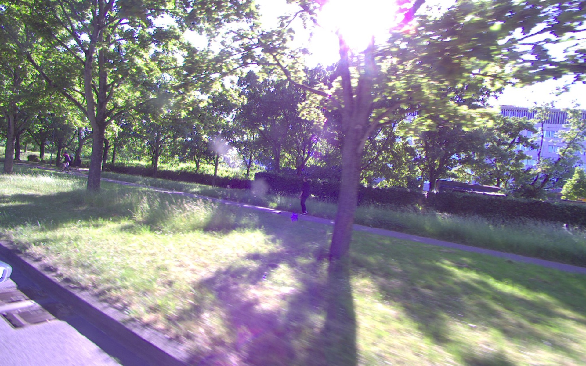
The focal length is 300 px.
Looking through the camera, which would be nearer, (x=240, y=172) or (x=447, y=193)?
(x=447, y=193)

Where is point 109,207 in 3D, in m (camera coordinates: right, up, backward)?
(-5.27, -0.45, -8.59)

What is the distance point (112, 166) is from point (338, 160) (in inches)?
1236

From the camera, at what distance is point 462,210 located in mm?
21238

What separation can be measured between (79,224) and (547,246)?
46.5 ft

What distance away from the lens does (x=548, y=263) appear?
9.53 meters

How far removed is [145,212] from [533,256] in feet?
41.4

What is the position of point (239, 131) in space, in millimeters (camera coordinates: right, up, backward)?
(-5739, 6076, -31683)

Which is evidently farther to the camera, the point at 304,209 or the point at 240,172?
the point at 240,172

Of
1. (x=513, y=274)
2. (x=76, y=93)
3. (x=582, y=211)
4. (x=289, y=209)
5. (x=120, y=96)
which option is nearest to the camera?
(x=513, y=274)

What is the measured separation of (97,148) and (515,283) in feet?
43.9

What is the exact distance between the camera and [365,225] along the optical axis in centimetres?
1372

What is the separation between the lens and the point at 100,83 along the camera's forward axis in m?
11.2

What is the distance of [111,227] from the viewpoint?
6333mm

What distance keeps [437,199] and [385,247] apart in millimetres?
15232

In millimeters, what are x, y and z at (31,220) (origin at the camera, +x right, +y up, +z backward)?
(-5306, -567, -6073)

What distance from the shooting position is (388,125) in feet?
19.2

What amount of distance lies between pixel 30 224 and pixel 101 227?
1180 millimetres

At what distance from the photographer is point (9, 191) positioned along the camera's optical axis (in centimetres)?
1000

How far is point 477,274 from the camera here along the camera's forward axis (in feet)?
21.9

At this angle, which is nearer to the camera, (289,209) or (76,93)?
(76,93)

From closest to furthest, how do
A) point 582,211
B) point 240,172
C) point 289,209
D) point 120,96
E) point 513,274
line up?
point 513,274 < point 120,96 < point 289,209 < point 582,211 < point 240,172

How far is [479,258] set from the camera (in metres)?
8.32
